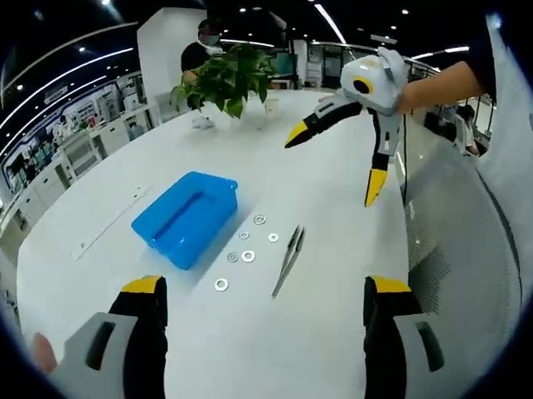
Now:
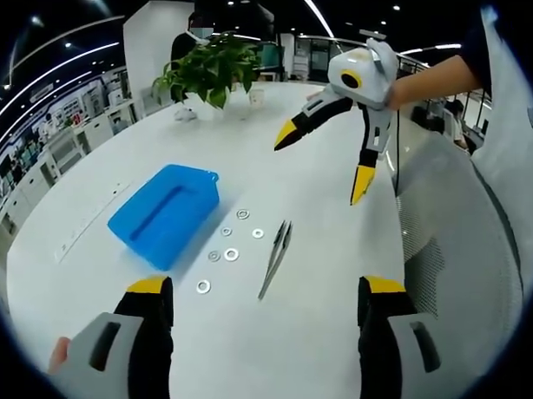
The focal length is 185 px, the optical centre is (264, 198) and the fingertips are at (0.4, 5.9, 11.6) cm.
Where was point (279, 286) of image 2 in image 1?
[292, 287]
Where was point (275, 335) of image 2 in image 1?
[286, 333]
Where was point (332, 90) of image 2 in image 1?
[343, 95]
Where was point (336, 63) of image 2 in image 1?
[348, 70]
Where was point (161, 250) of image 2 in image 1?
[183, 250]
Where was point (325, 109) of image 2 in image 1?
[336, 112]
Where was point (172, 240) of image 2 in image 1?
[193, 242]
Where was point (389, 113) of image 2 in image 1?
[398, 118]
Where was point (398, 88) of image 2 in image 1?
[407, 94]
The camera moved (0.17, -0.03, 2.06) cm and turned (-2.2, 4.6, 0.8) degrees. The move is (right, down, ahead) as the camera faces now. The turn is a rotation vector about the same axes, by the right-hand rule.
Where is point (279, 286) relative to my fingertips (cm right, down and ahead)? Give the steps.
Match in image 1: (292, 287)
Lens distortion: too large to triangulate
Depth by eye ~ 19.9 cm
Right of the camera ~ 1.8 cm
Down from the camera ~ 10.4 cm
From the fingertips = (right, down, depth) - fingertips = (1.8, 10.4, 19.9) - (0.4, 5.9, 11.6) = (1.4, 4.5, 8.3) cm
Would closing now pinch that exact spot? no
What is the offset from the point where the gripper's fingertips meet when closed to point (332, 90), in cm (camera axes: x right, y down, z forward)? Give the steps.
Match in image 1: (343, 95)
Lens distortion: too large to triangulate
Depth by eye ~ 21.3 cm
Right of the camera ~ 9.3 cm
Down from the camera ~ -15.0 cm
From the fingertips = (right, down, depth) - fingertips = (9.3, -15.0, 21.3) - (0.4, 5.9, 11.6) = (8.9, -20.9, 9.7) cm
Would closing now pinch that exact spot? no
